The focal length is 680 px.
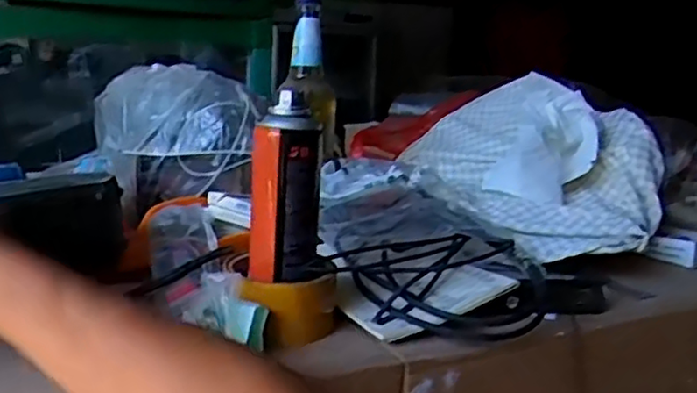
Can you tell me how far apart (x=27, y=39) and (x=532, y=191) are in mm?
1438

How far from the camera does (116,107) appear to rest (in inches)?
33.39

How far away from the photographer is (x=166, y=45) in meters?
1.699

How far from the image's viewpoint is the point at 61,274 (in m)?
0.336

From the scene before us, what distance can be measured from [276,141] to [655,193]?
44.6 centimetres

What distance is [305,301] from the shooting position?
499mm

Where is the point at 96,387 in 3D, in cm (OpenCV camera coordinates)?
(-11.9, 9.0, 32.5)

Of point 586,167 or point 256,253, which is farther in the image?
point 586,167

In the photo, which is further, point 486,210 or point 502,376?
point 486,210

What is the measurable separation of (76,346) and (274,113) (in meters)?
0.237

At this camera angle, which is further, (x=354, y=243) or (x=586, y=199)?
(x=586, y=199)

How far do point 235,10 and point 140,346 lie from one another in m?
1.229

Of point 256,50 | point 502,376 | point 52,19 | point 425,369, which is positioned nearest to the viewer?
point 425,369

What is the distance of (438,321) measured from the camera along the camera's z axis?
0.520m

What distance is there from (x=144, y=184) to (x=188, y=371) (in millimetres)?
472

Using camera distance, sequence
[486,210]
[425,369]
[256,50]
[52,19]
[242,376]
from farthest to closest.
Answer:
[52,19] > [256,50] > [486,210] > [425,369] > [242,376]

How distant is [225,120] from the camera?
753 millimetres

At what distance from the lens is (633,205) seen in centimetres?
73.6

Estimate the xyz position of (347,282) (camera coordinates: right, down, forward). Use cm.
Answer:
(-0.1, 7.1, 57.0)

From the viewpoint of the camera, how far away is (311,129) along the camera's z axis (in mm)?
496

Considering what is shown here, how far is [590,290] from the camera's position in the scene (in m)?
0.614

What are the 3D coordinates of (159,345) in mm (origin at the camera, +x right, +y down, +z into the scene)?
(-90, 71, 328)

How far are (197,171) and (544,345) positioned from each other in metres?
0.419
